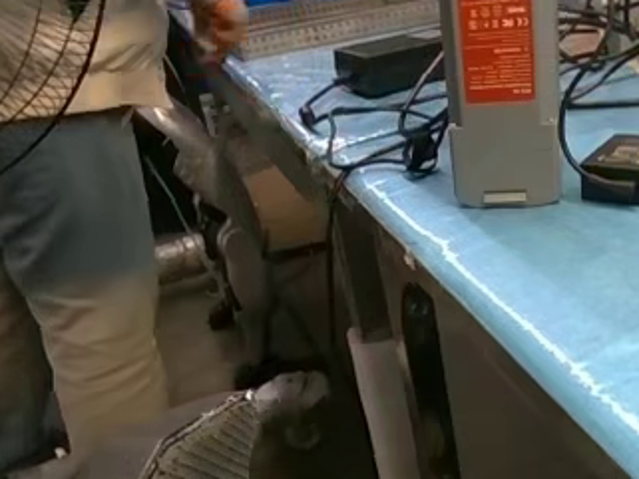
Is the surface at <562, 330> less than 700 mm away from where the picture was taken? Write 1 for yes and 0 for no. 1
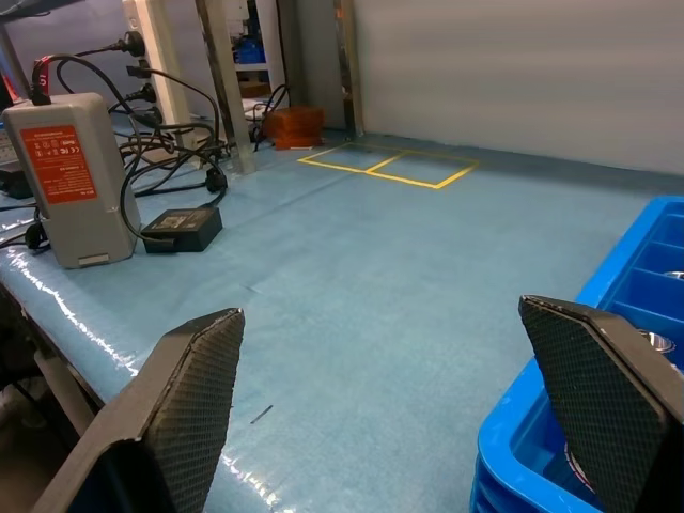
Is the surface at <275, 453> less than 110 mm away from where the picture was taken? Write 1 for yes and 0 for no. 0
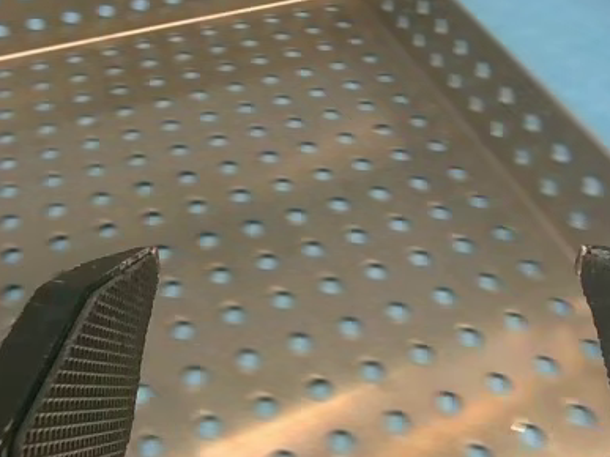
Is the surface at <3, 109> less than 520 mm away from where the picture was taken? Write 1 for yes and 0 for no. 1
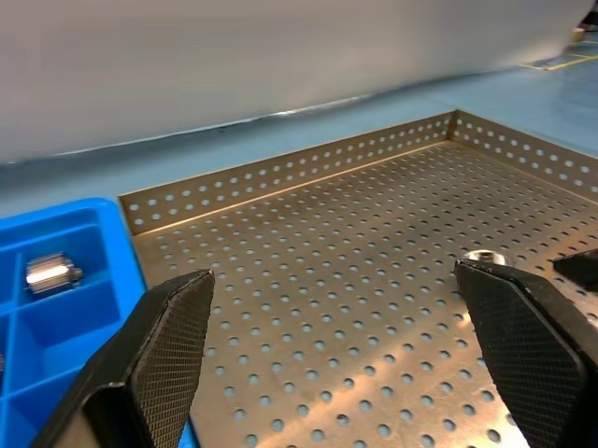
Is the surface at <288, 377> less than 520 mm away from where the picture was taken? Write 1 for yes and 0 for no. 1
